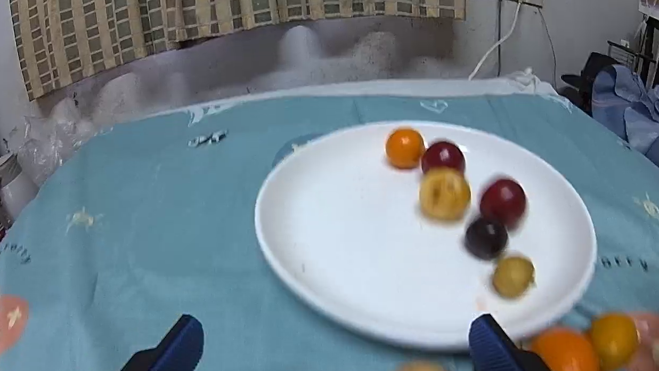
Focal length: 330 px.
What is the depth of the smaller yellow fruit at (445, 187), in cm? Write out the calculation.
Real size ~ 4.1 cm
Endpoints: (445, 167), (445, 220)
Size in pixels = 220 - 167 = 53 px
Depth = focal length * real size / size in pixels = 330 * 4.1 / 53 = 25.5 cm
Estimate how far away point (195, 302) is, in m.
0.20
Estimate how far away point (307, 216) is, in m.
0.25
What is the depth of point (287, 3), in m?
0.78
